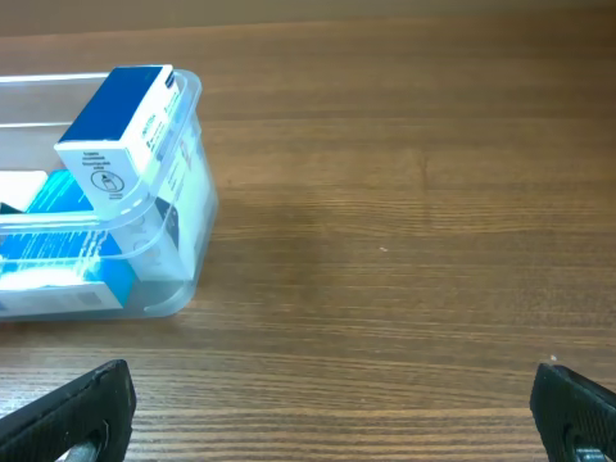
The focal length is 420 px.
**From fingertips to the container at pixel (x=7, y=116), what's the distance? In centimeters, please. Roughly is fine. Answer in a sentence.**
Measured from the fingertips, the container at pixel (x=7, y=116) is 30 centimetres away.

